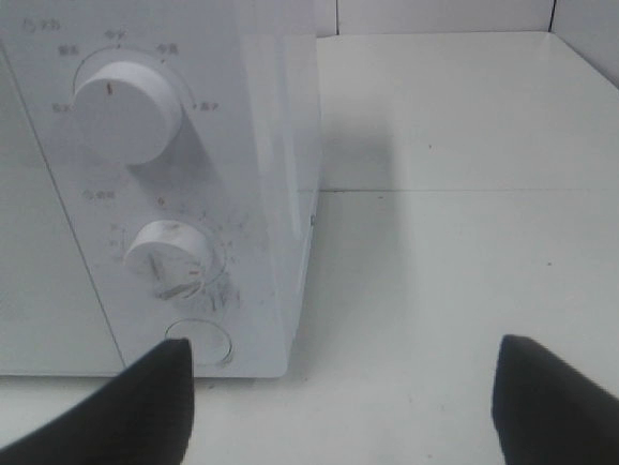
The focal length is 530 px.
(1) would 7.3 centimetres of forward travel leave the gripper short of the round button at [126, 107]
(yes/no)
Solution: yes
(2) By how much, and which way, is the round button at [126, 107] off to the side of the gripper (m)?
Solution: left 0.079 metres
